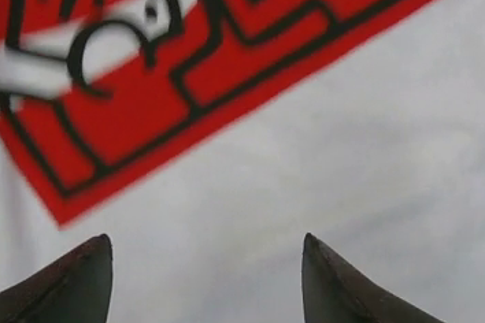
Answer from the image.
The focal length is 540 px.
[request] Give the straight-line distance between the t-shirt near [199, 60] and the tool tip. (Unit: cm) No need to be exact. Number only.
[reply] 15
